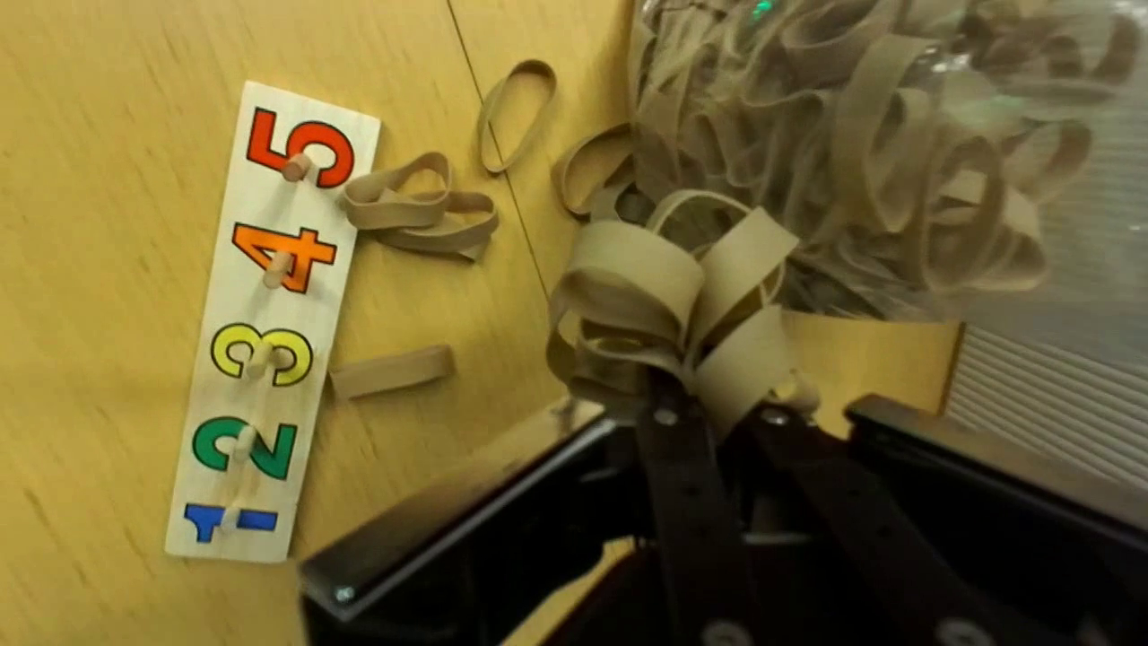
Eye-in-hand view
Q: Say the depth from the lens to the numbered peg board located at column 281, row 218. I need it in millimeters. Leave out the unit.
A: 276
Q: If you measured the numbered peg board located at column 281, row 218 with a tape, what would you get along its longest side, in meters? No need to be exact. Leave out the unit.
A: 0.21
